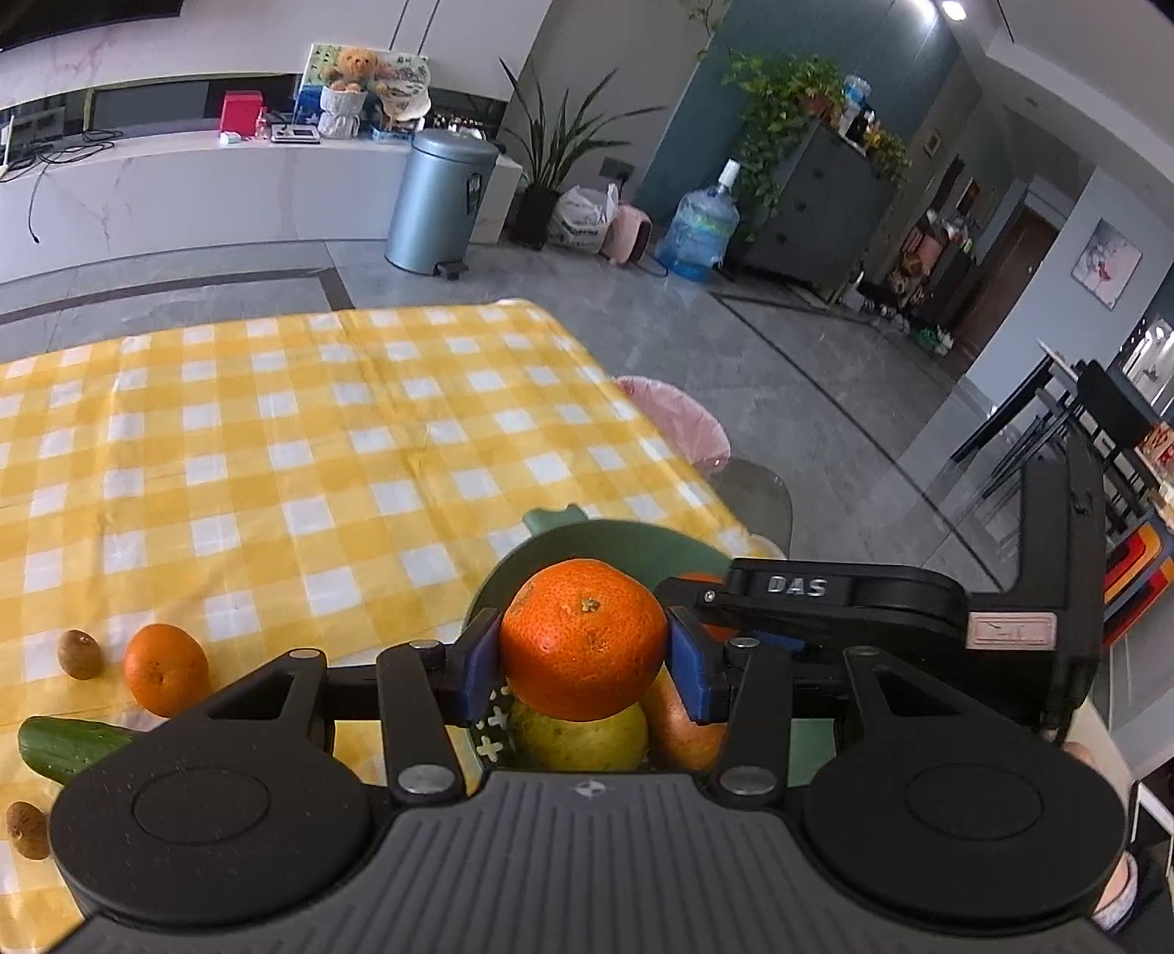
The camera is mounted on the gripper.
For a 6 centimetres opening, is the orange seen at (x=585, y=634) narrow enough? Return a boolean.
True
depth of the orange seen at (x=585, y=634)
12.1 centimetres.
